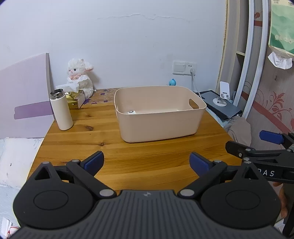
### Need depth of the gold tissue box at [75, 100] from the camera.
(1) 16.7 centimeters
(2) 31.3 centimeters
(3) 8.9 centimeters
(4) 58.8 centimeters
4

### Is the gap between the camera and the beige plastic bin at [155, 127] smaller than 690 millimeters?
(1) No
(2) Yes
2

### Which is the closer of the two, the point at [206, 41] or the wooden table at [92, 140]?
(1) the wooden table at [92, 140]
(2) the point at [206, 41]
1

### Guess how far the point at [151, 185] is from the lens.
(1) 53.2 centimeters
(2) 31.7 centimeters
2

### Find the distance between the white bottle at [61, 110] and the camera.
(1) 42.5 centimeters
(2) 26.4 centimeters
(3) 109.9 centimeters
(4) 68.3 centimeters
1

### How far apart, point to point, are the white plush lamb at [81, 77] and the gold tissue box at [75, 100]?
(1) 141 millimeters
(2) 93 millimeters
1

